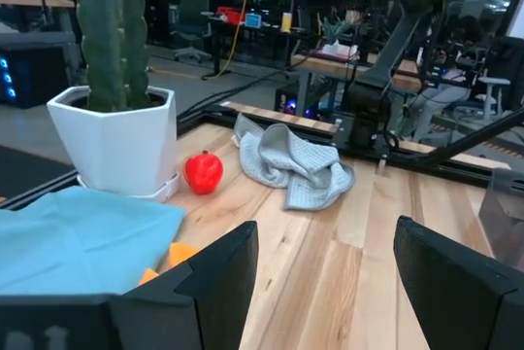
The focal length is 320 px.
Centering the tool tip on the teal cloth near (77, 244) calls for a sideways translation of 25 centimeters left.
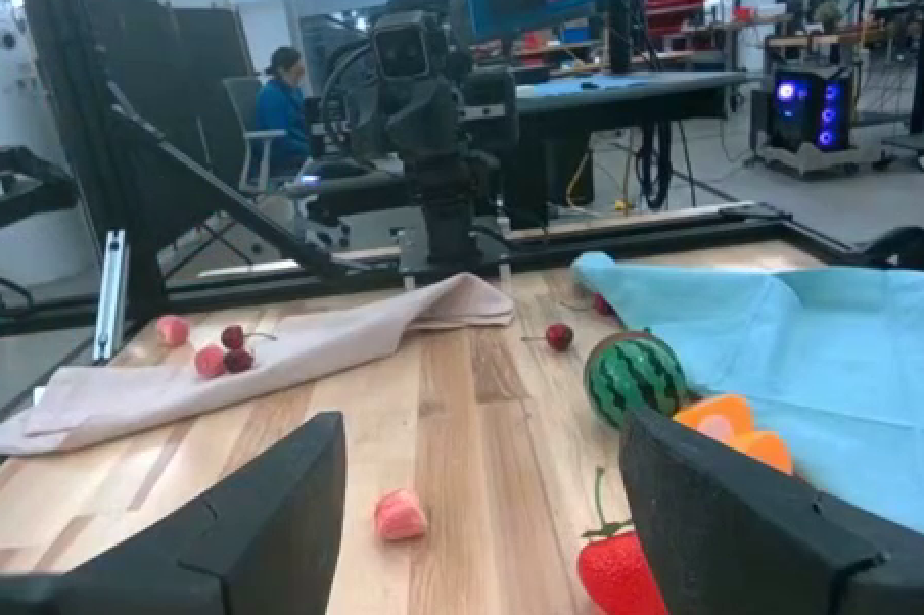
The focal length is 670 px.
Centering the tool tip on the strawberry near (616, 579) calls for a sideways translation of 7 centimeters right.
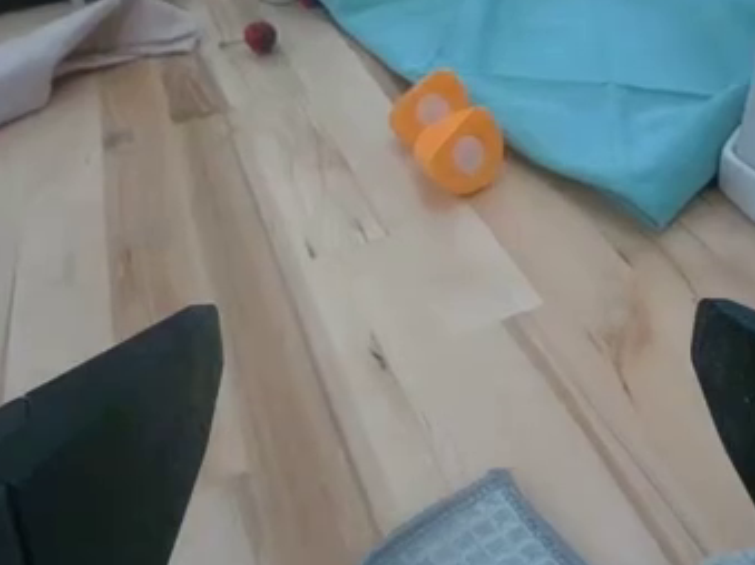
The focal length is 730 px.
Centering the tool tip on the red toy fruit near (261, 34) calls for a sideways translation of 10 centimeters left.
